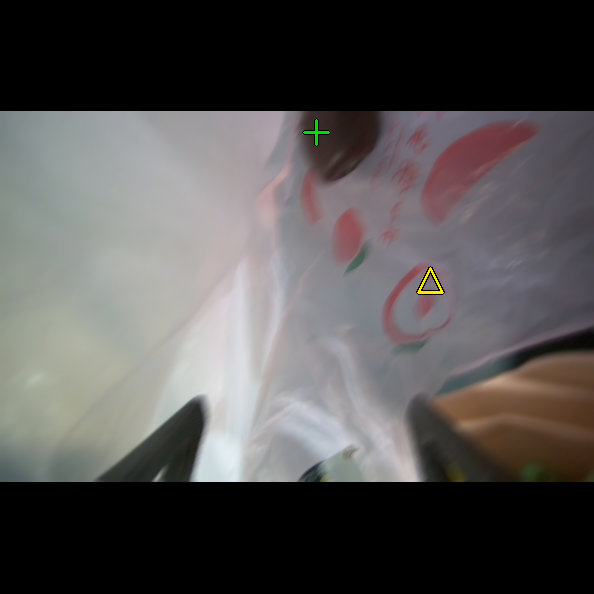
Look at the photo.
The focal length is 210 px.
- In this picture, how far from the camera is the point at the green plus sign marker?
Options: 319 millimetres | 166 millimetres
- 166 millimetres
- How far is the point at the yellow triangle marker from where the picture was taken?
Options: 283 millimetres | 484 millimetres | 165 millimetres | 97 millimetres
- 165 millimetres
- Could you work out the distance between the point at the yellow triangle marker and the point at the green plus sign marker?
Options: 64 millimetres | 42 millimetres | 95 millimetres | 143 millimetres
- 143 millimetres
